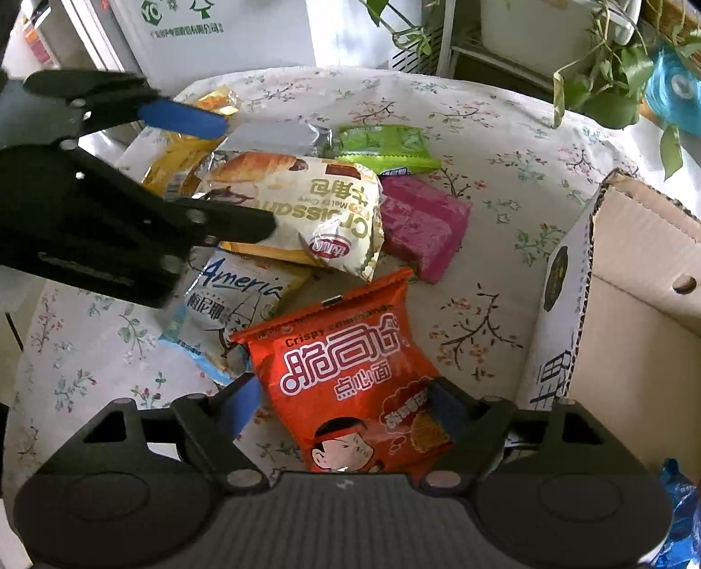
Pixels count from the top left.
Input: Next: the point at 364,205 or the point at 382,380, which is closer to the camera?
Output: the point at 382,380
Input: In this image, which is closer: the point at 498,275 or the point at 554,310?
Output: the point at 554,310
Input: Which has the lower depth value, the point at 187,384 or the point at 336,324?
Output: the point at 336,324
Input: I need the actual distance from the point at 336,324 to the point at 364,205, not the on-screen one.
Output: ~6.5 cm
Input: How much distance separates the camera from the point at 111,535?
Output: ~3.1 cm
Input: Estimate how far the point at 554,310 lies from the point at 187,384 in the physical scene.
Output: ~20.8 cm
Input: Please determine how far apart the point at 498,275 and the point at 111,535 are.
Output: ~21.4 cm
